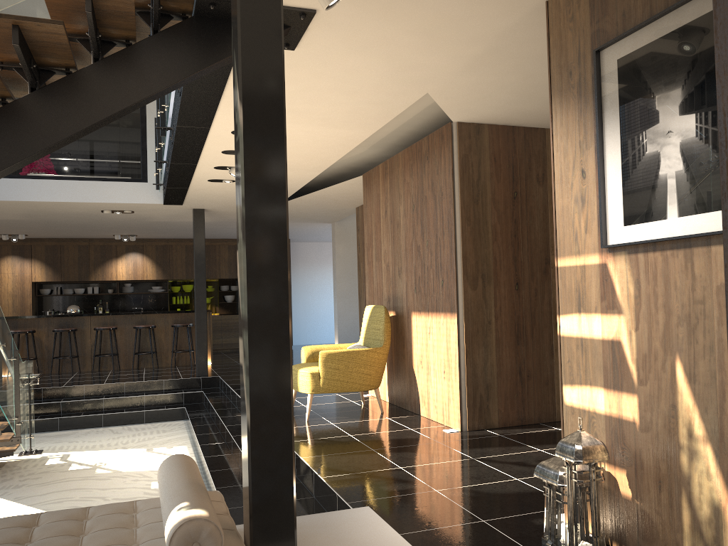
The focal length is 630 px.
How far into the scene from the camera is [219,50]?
3.33 metres

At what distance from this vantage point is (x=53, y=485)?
6078mm

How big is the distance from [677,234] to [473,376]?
318 cm

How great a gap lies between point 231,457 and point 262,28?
4.76 metres

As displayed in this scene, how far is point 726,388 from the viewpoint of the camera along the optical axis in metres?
2.30

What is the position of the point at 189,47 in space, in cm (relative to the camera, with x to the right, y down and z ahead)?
(-91, -122, 328)

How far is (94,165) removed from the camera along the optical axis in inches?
1102

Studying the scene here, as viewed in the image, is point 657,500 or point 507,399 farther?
point 507,399

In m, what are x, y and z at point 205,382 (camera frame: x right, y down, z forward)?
(-2.50, 1.60, 9.96)

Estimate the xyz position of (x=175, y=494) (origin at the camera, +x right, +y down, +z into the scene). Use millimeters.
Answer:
(-692, 783, 2320)

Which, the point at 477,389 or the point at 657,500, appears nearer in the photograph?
the point at 657,500

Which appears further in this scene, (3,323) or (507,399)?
(3,323)

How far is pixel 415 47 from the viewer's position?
384cm

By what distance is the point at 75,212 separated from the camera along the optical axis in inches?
403

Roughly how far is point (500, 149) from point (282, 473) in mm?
4064

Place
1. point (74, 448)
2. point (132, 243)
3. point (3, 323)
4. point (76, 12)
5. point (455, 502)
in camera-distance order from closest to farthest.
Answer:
point (76, 12) < point (455, 502) < point (3, 323) < point (74, 448) < point (132, 243)

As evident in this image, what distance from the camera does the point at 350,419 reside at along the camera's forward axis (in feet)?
20.1

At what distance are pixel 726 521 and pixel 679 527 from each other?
24 centimetres

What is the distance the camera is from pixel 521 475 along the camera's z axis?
160 inches

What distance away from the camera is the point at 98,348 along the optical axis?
37.5ft

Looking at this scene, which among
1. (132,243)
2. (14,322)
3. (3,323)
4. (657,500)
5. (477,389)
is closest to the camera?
(657,500)

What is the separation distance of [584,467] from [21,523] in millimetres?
2312

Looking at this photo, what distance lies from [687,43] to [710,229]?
2.37 feet
